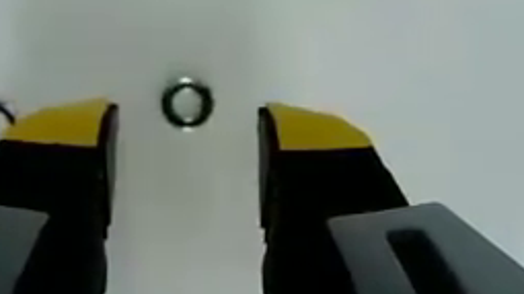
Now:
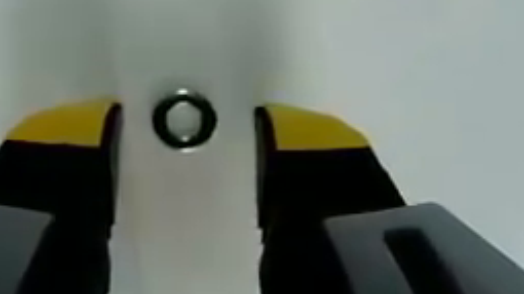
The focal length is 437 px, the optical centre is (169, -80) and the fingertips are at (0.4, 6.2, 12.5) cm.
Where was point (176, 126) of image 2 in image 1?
[180, 109]
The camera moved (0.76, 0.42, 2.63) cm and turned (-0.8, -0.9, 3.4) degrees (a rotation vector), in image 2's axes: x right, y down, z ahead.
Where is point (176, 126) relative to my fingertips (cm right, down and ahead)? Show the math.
Match in image 1: (180, 109)
Lens distortion: noticeable, but triangulation still works here
Without the rotation = (180, 109) rotated by (0.8, 0.9, -3.4) degrees = (198, 101)
Shift in y = 101 - 126 = -25 px
Pixels from centre = 101 - (-80) = 181 px
Depth = (focal length · move down - pixels from centre · move ahead) / shift = (437 · 0.42 - 181 · 2.63) / (-25) = (183.54 - 476.03) / (-25) = -292.49 / (-25) = 11.7 cm
Right of the camera ≈ 0.2 cm
Down from the camera ≈ 6.0 cm
From the fingertips = (right, down, depth) - fingertips = (0.2, 6.0, 11.7) - (0.4, 6.2, 12.5) = (-0.2, -0.2, -0.8) cm
Between the fingers? yes
